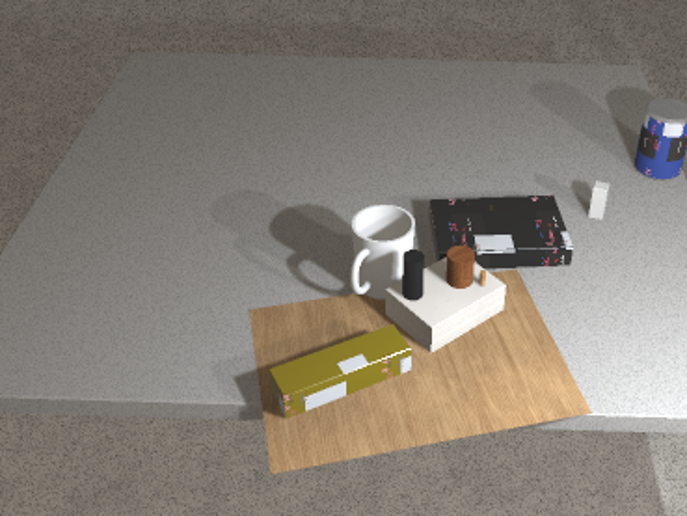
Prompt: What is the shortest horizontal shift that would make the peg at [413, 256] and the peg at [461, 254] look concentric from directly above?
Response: 0.06 metres.

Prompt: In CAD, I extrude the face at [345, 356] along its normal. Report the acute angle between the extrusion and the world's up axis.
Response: 0°.

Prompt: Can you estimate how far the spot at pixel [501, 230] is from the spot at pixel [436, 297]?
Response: 0.18 metres.

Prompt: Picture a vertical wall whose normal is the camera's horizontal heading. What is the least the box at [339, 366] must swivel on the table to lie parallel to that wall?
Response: 25°.

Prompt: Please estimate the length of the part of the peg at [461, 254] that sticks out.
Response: 0.04 metres.

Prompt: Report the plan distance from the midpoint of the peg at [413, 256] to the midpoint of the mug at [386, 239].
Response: 0.08 metres.

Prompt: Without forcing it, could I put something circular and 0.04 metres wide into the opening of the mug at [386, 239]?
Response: Yes.

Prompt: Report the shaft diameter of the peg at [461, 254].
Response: 0.03 metres.

